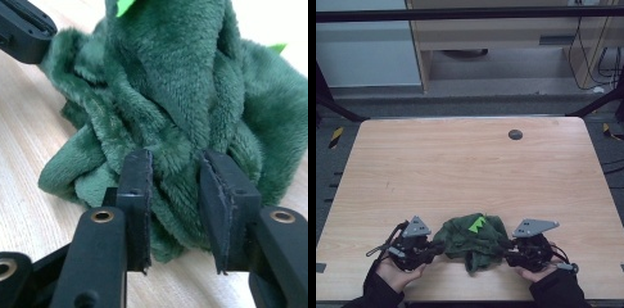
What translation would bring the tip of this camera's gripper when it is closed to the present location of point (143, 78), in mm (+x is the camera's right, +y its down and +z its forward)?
(-13, -43, 15)

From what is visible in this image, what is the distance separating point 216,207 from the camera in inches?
3.21

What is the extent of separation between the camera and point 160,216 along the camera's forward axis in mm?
106

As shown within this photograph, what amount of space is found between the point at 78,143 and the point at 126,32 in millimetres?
55

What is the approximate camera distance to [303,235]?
63 mm

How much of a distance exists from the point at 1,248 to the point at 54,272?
4.70 inches

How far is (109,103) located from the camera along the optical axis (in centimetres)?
14.1

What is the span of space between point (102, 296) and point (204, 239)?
6.3cm

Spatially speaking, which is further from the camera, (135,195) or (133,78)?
(133,78)

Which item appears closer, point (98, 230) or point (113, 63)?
point (98, 230)

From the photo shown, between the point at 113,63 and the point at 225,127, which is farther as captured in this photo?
the point at 113,63

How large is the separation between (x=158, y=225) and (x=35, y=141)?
12.8 cm

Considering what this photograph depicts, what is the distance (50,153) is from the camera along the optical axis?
19.3 cm

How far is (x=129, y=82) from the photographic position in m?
0.132

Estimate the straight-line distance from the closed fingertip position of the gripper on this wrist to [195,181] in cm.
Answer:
1.5

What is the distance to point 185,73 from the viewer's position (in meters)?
0.114

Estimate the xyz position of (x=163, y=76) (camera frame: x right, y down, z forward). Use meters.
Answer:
(0.004, -0.033, 0.117)

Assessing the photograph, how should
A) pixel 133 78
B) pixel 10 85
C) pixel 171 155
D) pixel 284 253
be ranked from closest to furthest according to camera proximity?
pixel 284 253, pixel 171 155, pixel 133 78, pixel 10 85

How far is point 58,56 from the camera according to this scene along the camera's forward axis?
16.1 cm

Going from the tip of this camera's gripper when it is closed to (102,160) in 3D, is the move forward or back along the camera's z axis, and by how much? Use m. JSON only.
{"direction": "forward", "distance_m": 0.019}

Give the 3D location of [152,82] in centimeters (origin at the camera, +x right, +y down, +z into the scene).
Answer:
(-0.1, -3.1, 12.3)

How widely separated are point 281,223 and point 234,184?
0.61 inches

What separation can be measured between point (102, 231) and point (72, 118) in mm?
146

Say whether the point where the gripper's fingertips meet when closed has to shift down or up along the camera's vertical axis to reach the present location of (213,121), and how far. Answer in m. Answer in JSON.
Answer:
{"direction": "up", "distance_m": 0.022}

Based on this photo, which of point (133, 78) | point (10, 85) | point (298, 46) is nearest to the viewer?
point (133, 78)

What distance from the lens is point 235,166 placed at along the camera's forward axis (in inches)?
3.45

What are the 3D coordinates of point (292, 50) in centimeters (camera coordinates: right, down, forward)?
(10.1, -7.6, 20.5)
